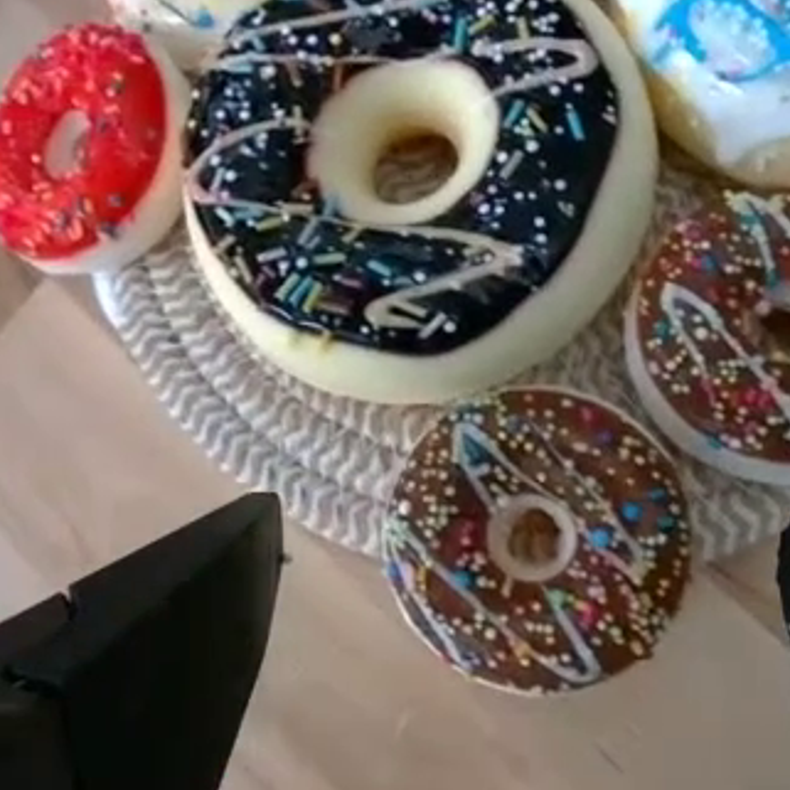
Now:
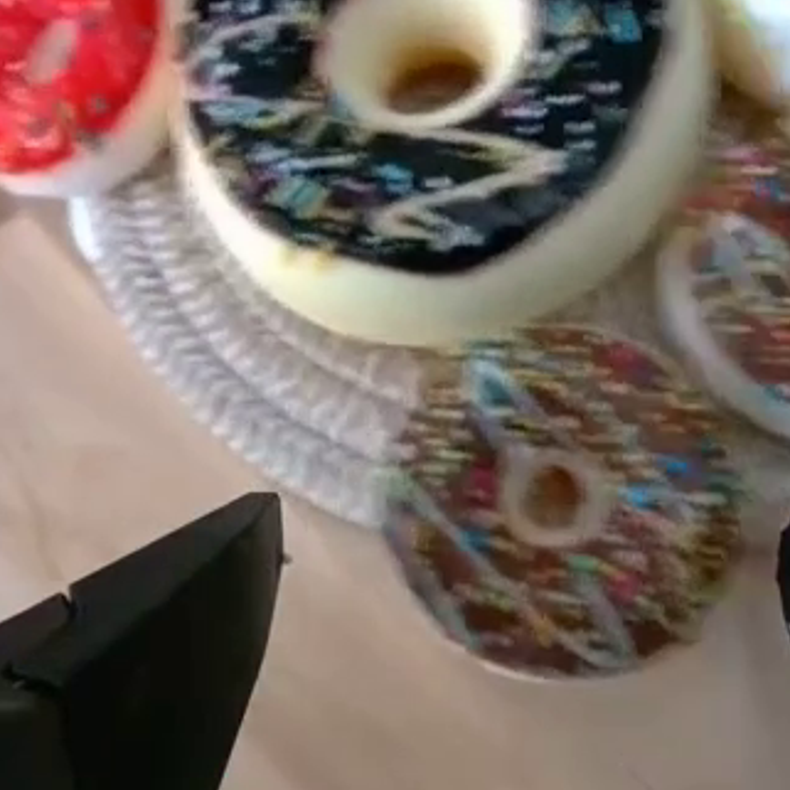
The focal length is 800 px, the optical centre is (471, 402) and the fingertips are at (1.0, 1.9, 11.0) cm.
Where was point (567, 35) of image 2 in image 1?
[521, 135]
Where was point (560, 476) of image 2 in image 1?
[533, 523]
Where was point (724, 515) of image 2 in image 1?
[670, 552]
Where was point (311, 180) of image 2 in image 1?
[307, 277]
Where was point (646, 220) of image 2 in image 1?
[602, 294]
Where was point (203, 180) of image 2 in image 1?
[213, 270]
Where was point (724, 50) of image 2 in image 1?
[667, 125]
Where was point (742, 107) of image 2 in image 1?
[688, 163]
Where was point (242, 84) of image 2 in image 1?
[241, 189]
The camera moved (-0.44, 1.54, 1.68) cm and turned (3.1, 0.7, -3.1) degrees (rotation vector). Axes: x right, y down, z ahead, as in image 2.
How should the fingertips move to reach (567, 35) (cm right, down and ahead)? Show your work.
Same point in image 1: (521, 135)
Lens distortion: small
Corrected for the turn = (521, 135) rotated by (-3.1, -0.7, 3.1) degrees = (523, 185)
Disparity in y = 185 − 35 = 150 px
Pixels from centre = 185 − 402 = -217 px
Depth = (focal length × move down − pixels from centre × move ahead) / disparity = (800 × 1.54 − (-217) × 1.68) / 150 = (1232 − (-364.56)) / 150 = 1596.56 / 150 = 10.6 cm
Right of the camera = (x − centre x) × depth / focal length = (567 − 471) × 10.6 / 800 = 1.3 cm
Down from the camera = (y − centre y) × depth / focal length = (35 − 402) × 10.6 / 800 = -4.9 cm
Offset = (right, down, depth) − fingertips = (1.3, -4.9, 10.6) − (1.0, 1.9, 11.0) = (0.3, -6.8, -0.4) cm
Between the fingers? no
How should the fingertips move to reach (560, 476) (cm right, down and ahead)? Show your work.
Same point in image 1: (533, 523)
Lens distortion: small
Corrected for the turn = (533, 523) rotated by (-3.1, -0.7, 3.1) degrees = (516, 570)
Disparity in y = 570 − 476 = 94 px
Pixels from centre = 570 − 402 = 168 px
Depth = (focal length × move down − pixels from centre × move ahead) / disparity = (800 × 1.54 − 168 × 1.68) / 94 = (1232 − 282.24) / 94 = 949.76 / 94 = 10.1 cm
Right of the camera = (x − centre x) × depth / focal length = (560 − 471) × 10.1 / 800 = 1.1 cm
Down from the camera = (y − centre y) × depth / focal length = (476 − 402) × 10.1 / 800 = 0.9 cm
Offset = (right, down, depth) − fingertips = (1.1, 0.9, 10.1) − (1.0, 1.9, 11.0) = (0.1, -1.0, -0.9) cm
Between the fingers? maybe
